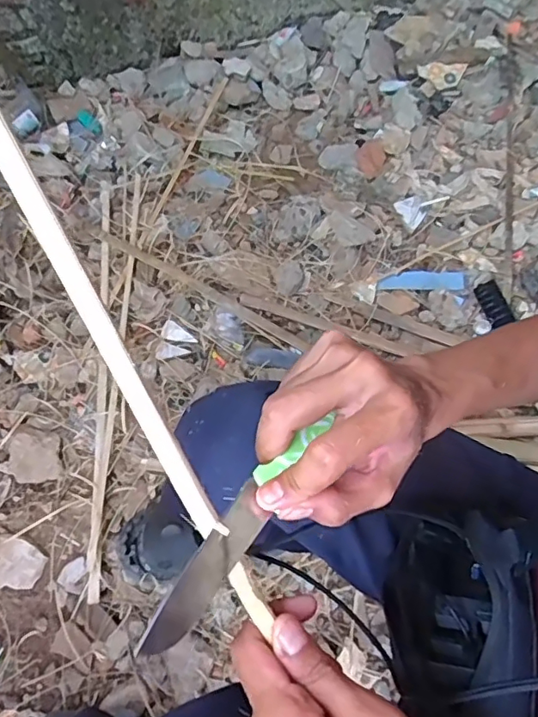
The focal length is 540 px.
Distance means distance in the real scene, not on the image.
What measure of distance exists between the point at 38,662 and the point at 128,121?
3.877ft

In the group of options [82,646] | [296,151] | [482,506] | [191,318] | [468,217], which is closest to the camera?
[482,506]

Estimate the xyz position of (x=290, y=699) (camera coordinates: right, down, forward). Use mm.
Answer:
(9, 154, 245)

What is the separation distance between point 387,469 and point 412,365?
9.1cm

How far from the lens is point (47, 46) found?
1.32 m

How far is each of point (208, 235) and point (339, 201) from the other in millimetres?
309

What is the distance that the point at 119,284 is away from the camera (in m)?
1.15

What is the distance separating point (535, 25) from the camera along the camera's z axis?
1627 millimetres

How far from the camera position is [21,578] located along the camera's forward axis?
0.93 meters

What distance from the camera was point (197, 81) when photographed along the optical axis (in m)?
1.43

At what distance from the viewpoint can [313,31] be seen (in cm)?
148.8

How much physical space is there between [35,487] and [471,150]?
1.26 metres

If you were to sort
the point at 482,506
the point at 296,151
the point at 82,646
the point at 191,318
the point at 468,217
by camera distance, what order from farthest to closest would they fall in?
1. the point at 296,151
2. the point at 468,217
3. the point at 191,318
4. the point at 82,646
5. the point at 482,506

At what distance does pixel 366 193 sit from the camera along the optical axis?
127.2 centimetres

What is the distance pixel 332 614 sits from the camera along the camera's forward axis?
90.8 centimetres

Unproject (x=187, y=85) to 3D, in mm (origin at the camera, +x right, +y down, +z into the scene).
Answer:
(-212, -713, 1424)

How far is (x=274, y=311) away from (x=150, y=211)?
1.210 ft

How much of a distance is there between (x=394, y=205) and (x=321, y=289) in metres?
0.29

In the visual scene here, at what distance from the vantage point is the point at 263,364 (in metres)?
1.08

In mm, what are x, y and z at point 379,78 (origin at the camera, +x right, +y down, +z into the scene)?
(298, -756, 1471)

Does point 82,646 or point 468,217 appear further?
point 468,217

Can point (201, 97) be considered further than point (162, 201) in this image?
Yes

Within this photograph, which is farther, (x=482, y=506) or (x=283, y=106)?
(x=283, y=106)
